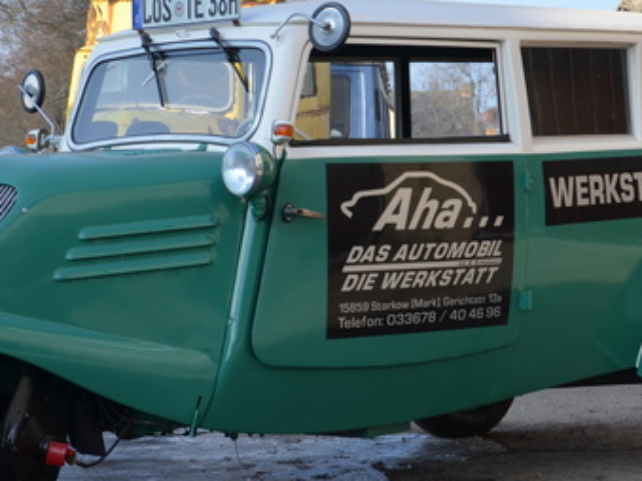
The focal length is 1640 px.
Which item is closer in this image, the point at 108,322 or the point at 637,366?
the point at 108,322

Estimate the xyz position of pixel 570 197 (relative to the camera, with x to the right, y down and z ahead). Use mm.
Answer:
(1021, -174, 6707)

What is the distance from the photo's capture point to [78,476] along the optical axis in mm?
7311

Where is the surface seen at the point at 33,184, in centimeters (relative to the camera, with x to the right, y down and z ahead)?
(-98, -19, 557)

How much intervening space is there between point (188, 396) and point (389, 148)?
1256 mm

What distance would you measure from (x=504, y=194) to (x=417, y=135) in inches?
17.2

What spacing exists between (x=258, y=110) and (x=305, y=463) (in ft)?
7.08

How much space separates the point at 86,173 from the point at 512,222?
178cm

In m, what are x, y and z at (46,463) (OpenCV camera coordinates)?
(-0.95, 0.77, 5.69)

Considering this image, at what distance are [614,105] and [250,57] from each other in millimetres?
1708

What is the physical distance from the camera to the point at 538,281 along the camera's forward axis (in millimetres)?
6599

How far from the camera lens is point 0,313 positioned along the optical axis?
5426mm

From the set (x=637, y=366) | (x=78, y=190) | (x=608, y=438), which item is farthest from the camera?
(x=608, y=438)

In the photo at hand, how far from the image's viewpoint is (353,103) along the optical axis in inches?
246

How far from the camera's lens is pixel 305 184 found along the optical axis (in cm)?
598

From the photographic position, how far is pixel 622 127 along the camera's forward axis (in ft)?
23.1

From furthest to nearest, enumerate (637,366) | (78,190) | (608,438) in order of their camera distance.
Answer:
(608,438) → (637,366) → (78,190)

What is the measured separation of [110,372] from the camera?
556 centimetres

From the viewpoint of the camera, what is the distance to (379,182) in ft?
20.2

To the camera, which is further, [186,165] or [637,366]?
[637,366]

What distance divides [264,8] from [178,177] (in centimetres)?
96

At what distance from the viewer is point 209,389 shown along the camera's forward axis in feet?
18.9
